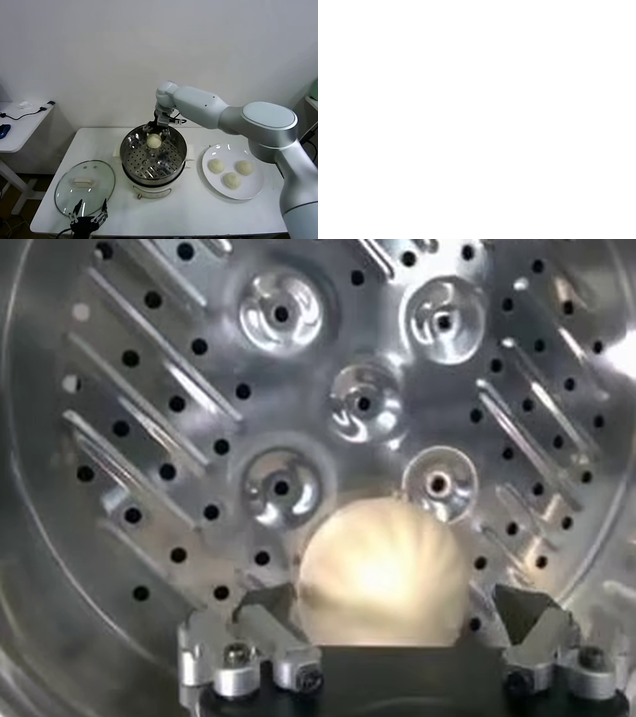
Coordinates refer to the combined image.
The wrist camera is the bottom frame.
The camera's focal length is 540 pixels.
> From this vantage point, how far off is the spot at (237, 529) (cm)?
26 cm or so.
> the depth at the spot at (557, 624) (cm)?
About 17 cm.
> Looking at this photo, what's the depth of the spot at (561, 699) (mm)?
That's 141 mm.
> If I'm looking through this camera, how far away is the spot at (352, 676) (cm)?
The camera is 15 cm from the spot at (352, 676).
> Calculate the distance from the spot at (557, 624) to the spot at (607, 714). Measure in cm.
They're about 4 cm apart.
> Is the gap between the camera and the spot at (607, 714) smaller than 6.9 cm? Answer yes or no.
No.
